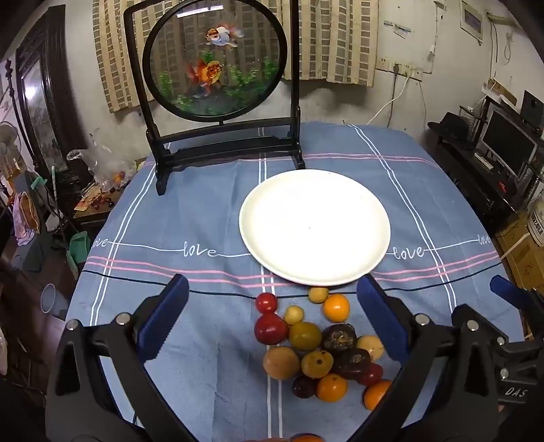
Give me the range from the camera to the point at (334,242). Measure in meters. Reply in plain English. The picture puts the point at (334,242) at a depth of 0.333 m.
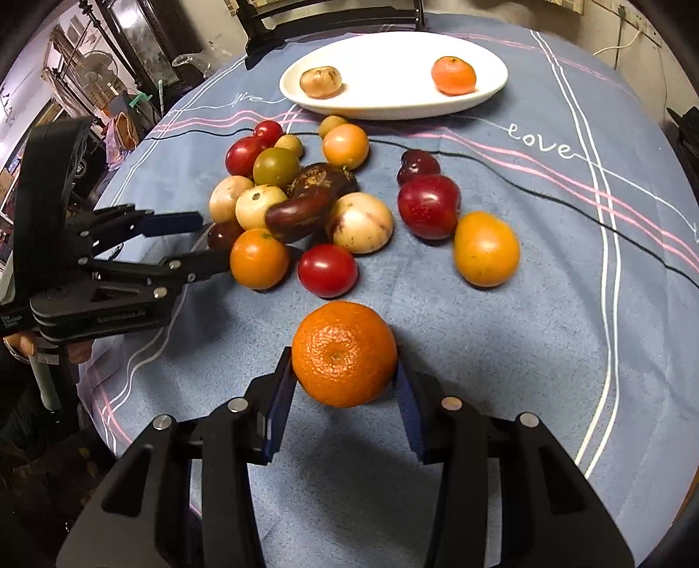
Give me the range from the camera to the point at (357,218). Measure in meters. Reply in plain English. The picture puts the point at (357,218) at a depth of 0.147 m.
